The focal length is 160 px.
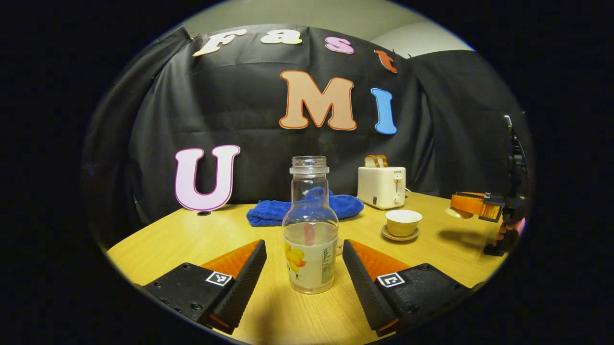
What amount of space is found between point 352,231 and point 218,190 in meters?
0.46

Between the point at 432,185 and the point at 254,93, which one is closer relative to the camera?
the point at 254,93

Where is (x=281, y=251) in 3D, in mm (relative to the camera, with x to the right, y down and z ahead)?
(-46, 155, 242)

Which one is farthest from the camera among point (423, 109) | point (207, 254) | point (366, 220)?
point (423, 109)

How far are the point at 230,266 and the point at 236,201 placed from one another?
532mm

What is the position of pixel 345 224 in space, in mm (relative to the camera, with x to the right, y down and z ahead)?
(96, 141, 360)

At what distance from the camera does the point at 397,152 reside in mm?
668

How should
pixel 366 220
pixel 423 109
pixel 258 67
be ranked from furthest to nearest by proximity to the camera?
1. pixel 423 109
2. pixel 258 67
3. pixel 366 220

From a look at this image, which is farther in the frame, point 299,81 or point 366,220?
point 299,81

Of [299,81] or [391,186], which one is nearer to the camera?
[391,186]

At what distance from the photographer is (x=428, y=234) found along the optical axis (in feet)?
0.76

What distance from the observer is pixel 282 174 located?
0.59 m

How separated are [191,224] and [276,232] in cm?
25.5

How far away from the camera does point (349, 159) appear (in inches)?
25.76

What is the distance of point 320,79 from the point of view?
581mm

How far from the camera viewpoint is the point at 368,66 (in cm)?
60.6

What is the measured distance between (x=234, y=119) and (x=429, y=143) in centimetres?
94.8

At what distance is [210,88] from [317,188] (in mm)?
664

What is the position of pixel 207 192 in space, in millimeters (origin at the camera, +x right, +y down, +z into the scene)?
(-384, 78, 507)

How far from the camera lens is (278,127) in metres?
0.56

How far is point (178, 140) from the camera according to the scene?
43.5 cm

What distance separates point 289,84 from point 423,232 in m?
0.72

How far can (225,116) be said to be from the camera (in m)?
0.50
